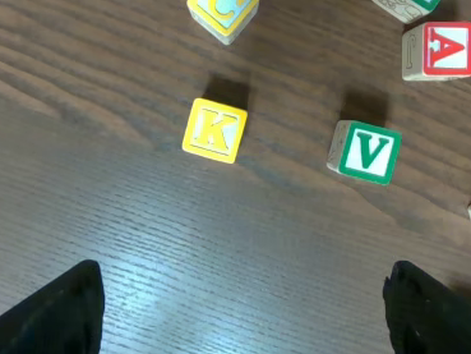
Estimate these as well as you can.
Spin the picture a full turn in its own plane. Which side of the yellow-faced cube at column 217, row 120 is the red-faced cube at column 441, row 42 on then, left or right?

right

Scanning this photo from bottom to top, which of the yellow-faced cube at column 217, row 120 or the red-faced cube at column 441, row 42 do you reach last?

the red-faced cube

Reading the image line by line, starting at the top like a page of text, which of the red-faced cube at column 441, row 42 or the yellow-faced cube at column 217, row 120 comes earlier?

the red-faced cube

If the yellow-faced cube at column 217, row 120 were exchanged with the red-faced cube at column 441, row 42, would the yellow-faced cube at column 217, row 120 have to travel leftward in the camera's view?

no

